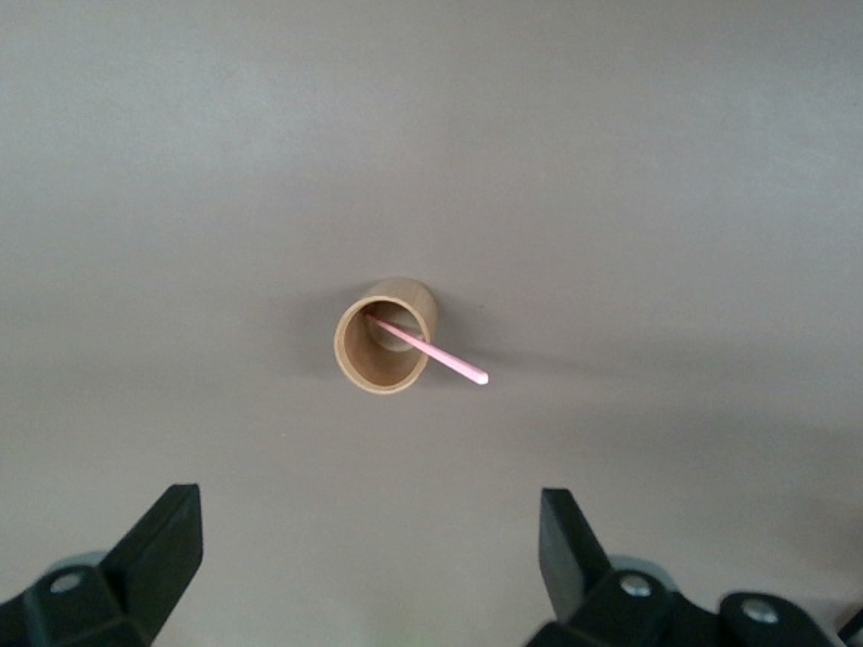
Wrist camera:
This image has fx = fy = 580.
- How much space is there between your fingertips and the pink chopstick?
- 27.4 centimeters
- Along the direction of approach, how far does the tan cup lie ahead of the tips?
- 36.7 centimeters
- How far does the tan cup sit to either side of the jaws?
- 2.1 centimeters left
